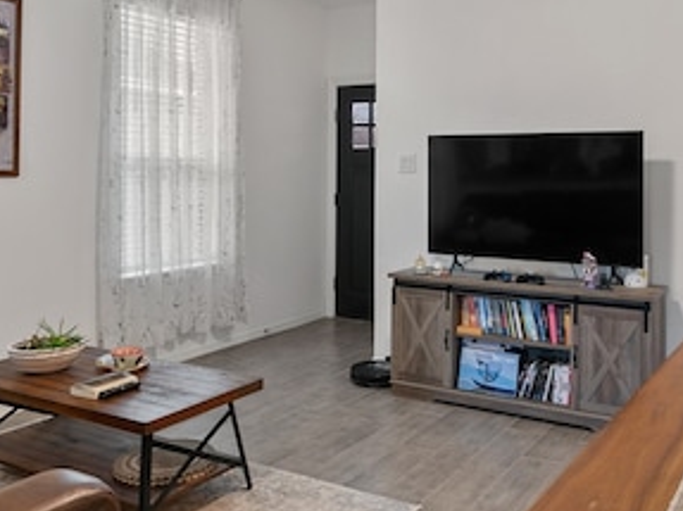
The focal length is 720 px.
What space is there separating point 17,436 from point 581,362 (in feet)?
8.67

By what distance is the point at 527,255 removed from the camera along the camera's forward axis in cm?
397

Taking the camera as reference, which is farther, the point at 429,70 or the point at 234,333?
the point at 234,333

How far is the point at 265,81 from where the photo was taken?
5735 millimetres

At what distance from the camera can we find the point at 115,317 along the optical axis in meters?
4.61

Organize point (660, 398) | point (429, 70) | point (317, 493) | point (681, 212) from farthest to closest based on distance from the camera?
point (429, 70), point (681, 212), point (317, 493), point (660, 398)

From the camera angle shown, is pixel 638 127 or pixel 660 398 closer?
pixel 660 398

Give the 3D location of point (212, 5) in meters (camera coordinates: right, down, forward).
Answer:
(-0.90, -1.77, 5.01)

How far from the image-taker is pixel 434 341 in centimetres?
417

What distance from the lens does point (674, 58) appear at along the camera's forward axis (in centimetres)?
368

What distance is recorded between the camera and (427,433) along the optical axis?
3.72 m

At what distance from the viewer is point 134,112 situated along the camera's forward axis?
4.64 m

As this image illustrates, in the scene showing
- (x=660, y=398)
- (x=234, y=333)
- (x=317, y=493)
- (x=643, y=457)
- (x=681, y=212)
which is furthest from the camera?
(x=234, y=333)

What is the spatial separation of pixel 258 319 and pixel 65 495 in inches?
167

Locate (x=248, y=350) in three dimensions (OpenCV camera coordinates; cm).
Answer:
(-65, 66, 544)

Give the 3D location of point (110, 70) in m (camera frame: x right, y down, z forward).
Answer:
(-1.39, -1.14, 4.41)

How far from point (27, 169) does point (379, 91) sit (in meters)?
2.15

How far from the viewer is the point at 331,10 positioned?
6305 millimetres

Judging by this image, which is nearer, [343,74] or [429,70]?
[429,70]

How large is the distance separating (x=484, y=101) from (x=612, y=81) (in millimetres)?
778

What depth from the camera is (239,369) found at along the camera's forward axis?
4.93 meters

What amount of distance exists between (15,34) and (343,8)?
10.1 ft

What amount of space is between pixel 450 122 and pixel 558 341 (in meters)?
1.49
